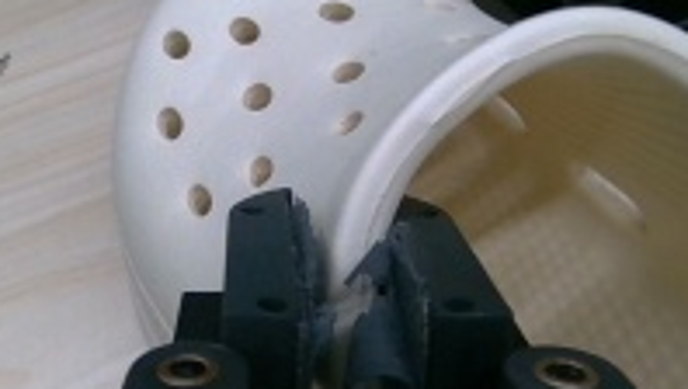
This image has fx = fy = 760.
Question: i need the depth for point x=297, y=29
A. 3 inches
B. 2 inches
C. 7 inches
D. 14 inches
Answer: C

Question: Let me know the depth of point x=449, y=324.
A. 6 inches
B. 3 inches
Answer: B

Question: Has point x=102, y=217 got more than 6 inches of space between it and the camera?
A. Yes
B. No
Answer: A

